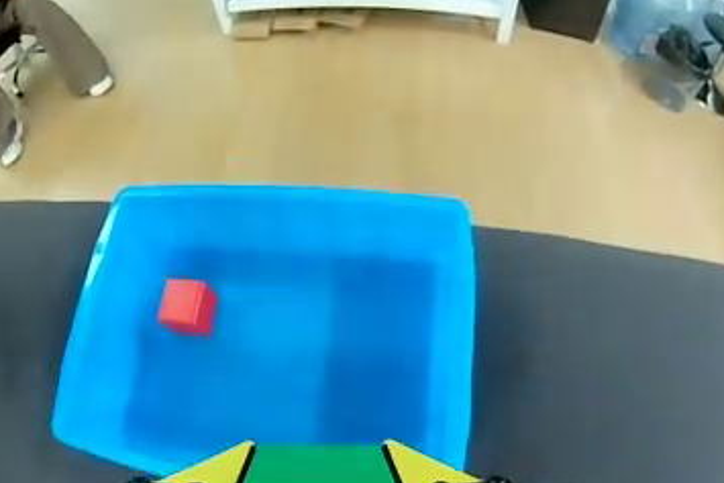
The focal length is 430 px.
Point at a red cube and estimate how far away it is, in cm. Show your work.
Location: (186, 308)
Edges: (184, 333), (190, 280)
Span in pixels = √((190 - 184)² + (333 - 280)²) = 53 px
Actual span ≈ 3.5 cm
Depth = focal length × actual span / span in pixels = 430 × 3.5 / 53 = 28.4 cm
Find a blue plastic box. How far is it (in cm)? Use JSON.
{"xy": [341, 343], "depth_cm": 28.2}
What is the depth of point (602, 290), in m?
0.280
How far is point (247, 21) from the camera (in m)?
1.491
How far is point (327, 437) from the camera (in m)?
0.262
